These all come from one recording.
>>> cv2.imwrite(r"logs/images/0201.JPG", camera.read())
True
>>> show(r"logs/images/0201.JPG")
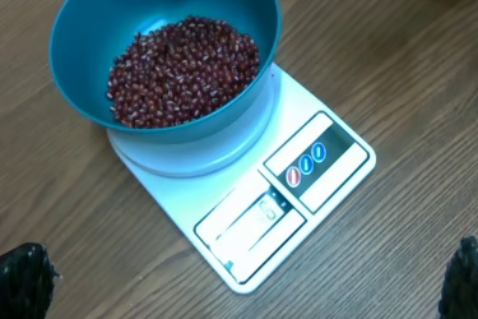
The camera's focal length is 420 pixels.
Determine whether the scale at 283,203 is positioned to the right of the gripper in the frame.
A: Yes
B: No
A
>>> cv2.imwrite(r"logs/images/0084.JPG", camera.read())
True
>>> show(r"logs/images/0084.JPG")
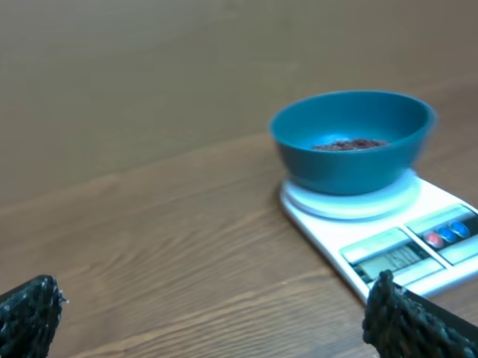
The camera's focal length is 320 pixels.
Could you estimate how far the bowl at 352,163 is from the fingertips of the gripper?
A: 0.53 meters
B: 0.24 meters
B
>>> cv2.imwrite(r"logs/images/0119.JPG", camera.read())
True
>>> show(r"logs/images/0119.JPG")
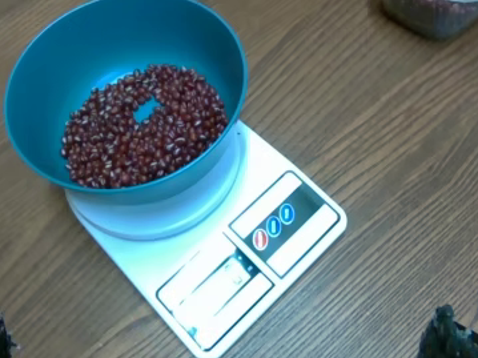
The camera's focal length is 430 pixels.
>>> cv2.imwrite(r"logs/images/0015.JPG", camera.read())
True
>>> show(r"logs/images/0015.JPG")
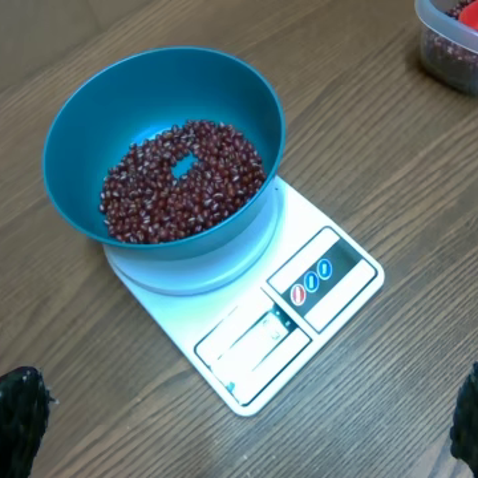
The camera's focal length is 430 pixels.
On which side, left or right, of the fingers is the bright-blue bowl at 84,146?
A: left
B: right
A
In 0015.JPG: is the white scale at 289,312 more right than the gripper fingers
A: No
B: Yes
B
